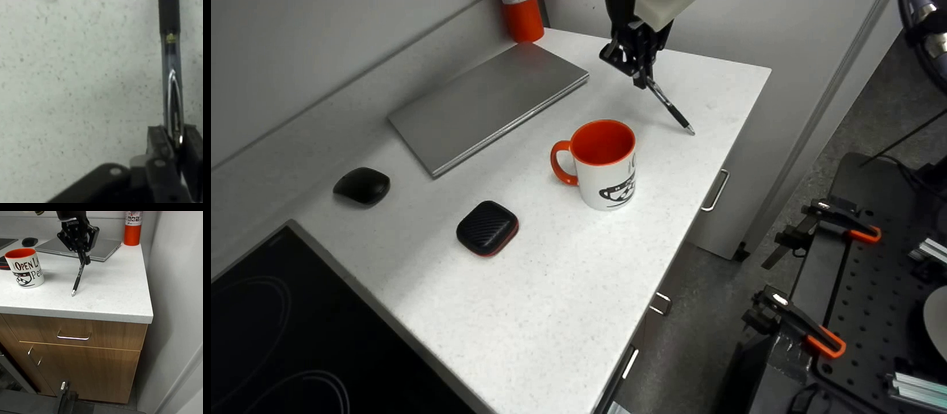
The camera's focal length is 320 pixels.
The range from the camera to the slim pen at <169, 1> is 185 mm.
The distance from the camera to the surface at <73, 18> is 220 mm.
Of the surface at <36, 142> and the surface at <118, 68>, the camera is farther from the surface at <36, 142>.
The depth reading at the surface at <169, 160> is 128 mm.
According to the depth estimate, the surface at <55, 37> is 227 mm from the camera.
